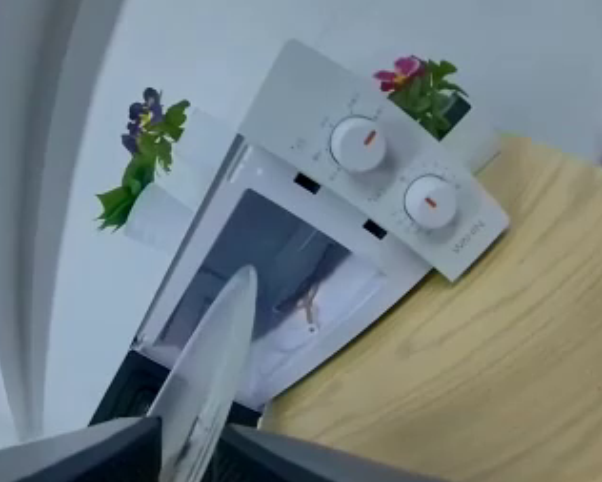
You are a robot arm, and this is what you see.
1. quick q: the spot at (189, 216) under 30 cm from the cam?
no
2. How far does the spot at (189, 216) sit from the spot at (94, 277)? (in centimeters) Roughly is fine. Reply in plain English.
Going straight from the spot at (94, 277) to the spot at (189, 216) covers 49 cm.
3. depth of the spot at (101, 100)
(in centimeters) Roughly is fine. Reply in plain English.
The spot at (101, 100) lies at roughly 48 cm from the camera.
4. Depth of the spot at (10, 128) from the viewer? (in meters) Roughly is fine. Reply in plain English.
The z-distance from the camera to the spot at (10, 128) is 0.41 m.
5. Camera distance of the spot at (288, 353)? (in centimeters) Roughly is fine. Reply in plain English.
The spot at (288, 353) is at a depth of 41 cm.
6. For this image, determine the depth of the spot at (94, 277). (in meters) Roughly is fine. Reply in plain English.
In this image, the depth of the spot at (94, 277) is roughly 0.67 m.
